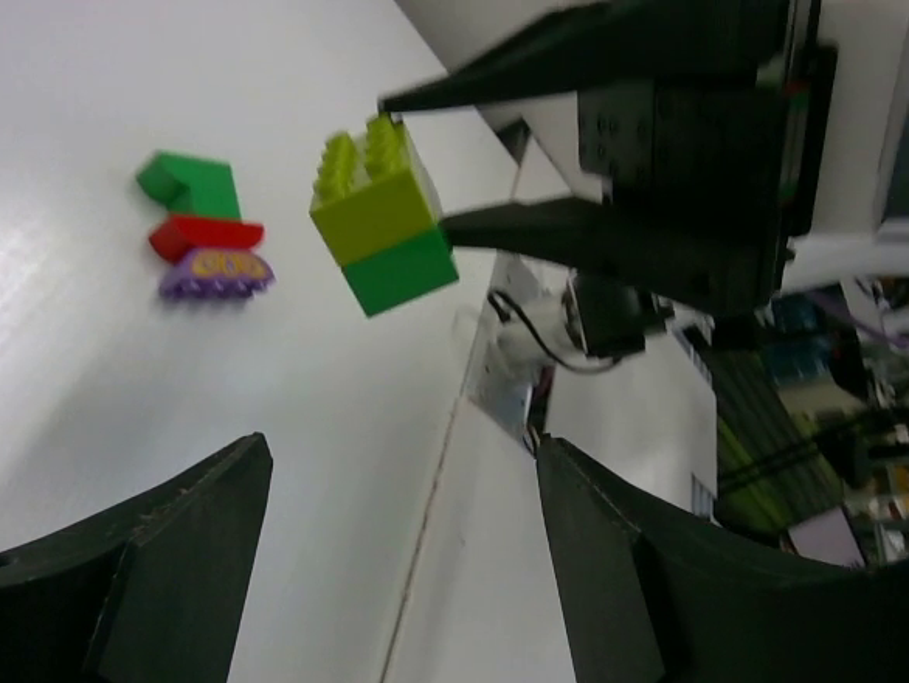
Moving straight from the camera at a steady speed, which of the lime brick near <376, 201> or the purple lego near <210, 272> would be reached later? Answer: the purple lego
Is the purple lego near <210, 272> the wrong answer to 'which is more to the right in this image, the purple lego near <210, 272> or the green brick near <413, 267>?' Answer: yes
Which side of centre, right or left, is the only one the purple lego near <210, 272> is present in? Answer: left
